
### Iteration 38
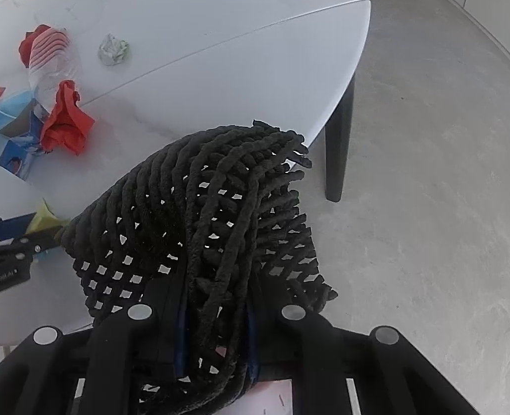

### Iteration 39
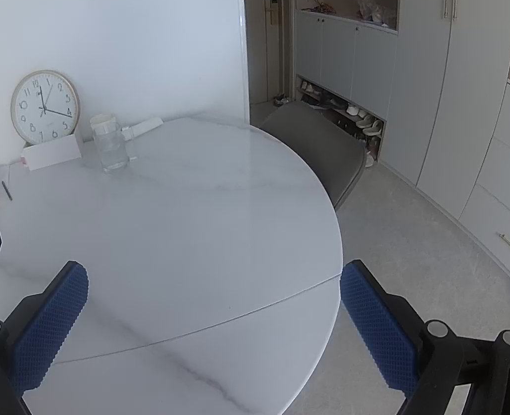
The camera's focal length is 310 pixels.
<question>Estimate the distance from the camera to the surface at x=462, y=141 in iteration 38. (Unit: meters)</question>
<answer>1.002</answer>
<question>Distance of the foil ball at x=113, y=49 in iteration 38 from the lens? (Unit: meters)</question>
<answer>0.304</answer>
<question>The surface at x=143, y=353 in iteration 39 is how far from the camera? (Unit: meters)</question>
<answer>0.422</answer>
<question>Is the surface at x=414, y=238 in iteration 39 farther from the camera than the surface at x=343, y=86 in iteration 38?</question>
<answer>yep</answer>
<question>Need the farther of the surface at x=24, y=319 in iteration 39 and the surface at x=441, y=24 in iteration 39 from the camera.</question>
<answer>surface at x=441, y=24 in iteration 39</answer>
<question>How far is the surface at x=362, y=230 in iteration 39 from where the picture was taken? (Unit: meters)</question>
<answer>1.671</answer>
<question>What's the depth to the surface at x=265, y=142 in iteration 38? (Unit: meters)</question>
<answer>0.136</answer>
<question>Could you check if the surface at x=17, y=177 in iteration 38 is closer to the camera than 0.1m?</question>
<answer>nope</answer>
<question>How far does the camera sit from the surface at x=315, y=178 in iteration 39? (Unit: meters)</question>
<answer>0.774</answer>
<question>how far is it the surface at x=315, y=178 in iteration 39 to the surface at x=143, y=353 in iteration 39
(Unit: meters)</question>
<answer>0.566</answer>
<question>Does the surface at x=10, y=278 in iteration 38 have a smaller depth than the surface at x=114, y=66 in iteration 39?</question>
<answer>yep</answer>
